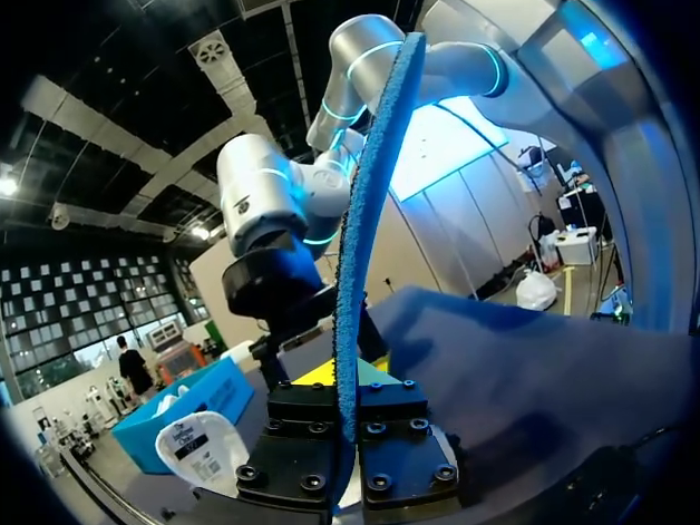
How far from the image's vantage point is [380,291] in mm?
2118

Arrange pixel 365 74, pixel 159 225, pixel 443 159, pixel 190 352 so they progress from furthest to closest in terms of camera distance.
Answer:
1. pixel 159 225
2. pixel 190 352
3. pixel 443 159
4. pixel 365 74

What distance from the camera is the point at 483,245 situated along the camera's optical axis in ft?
7.042

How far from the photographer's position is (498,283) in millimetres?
2067

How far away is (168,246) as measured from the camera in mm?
6482

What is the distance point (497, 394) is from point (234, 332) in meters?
2.752

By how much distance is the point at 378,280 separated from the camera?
2118 millimetres

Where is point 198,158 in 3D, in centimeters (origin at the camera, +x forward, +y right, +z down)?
(492.8, -403.0, -281.8)

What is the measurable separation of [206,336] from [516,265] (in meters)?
6.722

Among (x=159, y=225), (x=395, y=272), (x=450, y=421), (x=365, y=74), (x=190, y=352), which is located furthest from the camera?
(x=159, y=225)

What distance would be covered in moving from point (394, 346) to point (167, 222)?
8.197 meters

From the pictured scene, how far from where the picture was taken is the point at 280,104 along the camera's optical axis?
186.29 inches

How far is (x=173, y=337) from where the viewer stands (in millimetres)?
2587

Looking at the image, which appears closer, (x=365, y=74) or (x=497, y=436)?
(x=497, y=436)

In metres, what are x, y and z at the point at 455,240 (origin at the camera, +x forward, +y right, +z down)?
(2.132, 1.026, -0.222)

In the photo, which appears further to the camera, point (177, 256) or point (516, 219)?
point (177, 256)

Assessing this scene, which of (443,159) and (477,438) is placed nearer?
(477,438)

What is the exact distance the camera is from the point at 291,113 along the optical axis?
516.9 cm

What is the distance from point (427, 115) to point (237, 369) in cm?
199.0

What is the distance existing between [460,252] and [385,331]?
184.0 centimetres

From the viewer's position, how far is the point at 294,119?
17.871 ft

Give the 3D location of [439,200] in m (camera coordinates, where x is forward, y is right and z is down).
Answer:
(2.115, 0.868, -0.608)

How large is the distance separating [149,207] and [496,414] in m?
8.326
